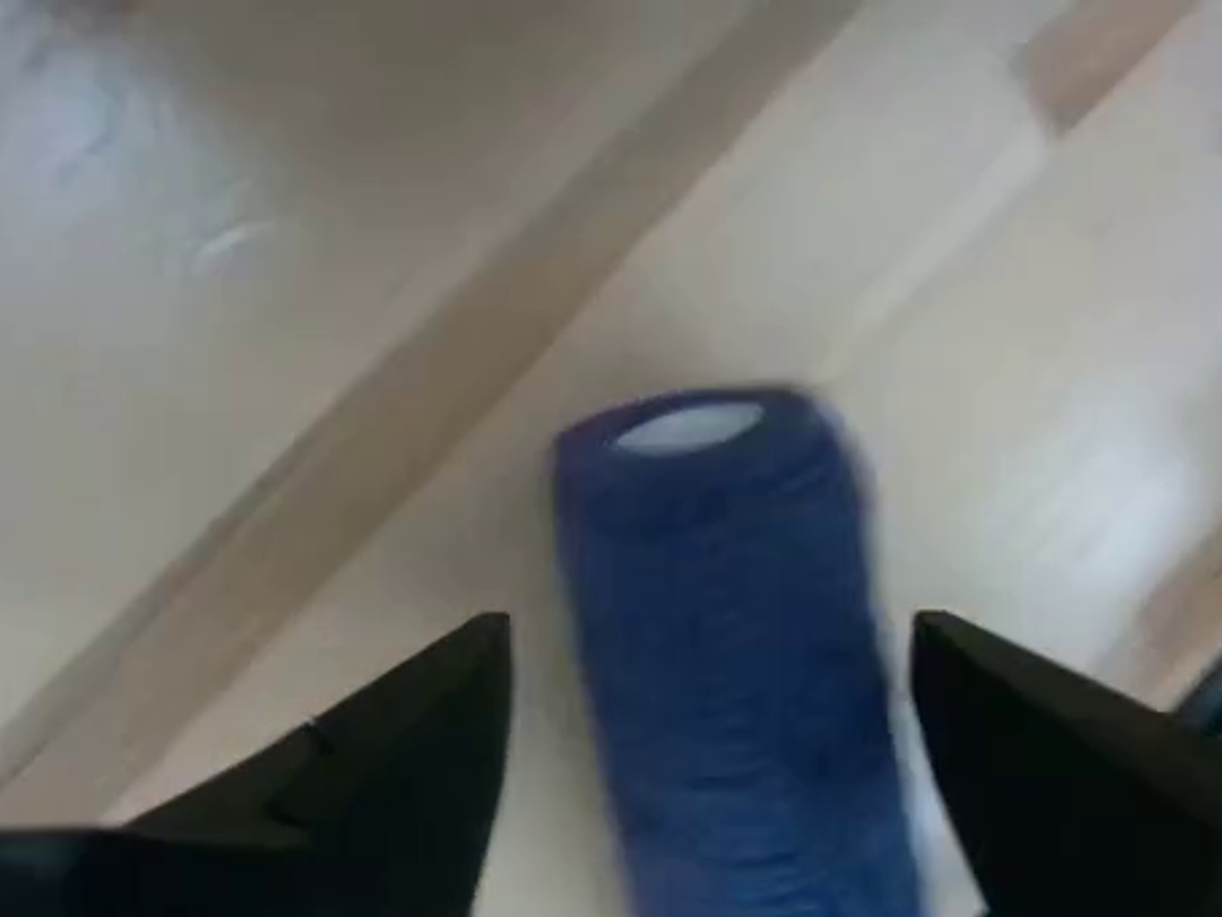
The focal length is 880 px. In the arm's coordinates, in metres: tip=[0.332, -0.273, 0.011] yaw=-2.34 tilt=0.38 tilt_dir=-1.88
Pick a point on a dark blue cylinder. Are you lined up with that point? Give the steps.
Dark blue cylinder: pixel (718, 662)
Going straight down, the gripper lands at: (725, 645)
Error right in the image ≈ -0.002 m
Error up in the image ≈ -0.001 m
Image right, in the arm's axes = (cos(yaw), sin(yaw)) = (cos(-2.34), sin(-2.34)) = (-0.696, -0.718)
Image up, in the arm's axes = (-sin(yaw), cos(yaw)) = (0.718, -0.696)
Move = error right * image right + error up * image up = -0.002 * (-0.696, -0.718) + (-0.001) * (0.718, -0.696) = (0.001, 0.002) m
Target = tip + move = (0.332, -0.273) + (0.001, 0.002) = (0.333, -0.271) m
Distance to move = sqrt(0.001^2 + 0.002^2) = 0.002 m
Lined up (within 0.02 m)? 0.002 < 0.02, so yes
